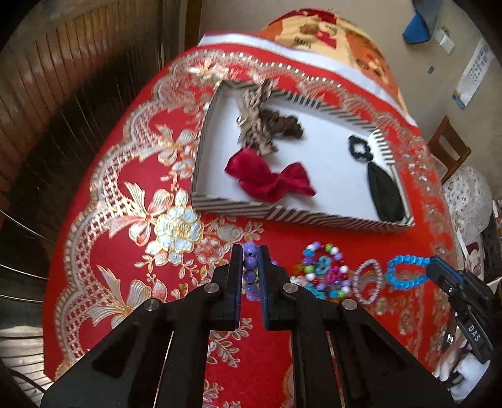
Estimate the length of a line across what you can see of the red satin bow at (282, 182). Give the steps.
Physical size ≈ 10.6 cm
Opposite edges: (226, 166), (315, 192)
Size in the image = √((315 − 226)² + (192 − 166)²) = 93 px
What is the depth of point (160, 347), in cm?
5.5
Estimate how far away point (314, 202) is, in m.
0.24
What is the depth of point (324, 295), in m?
0.18
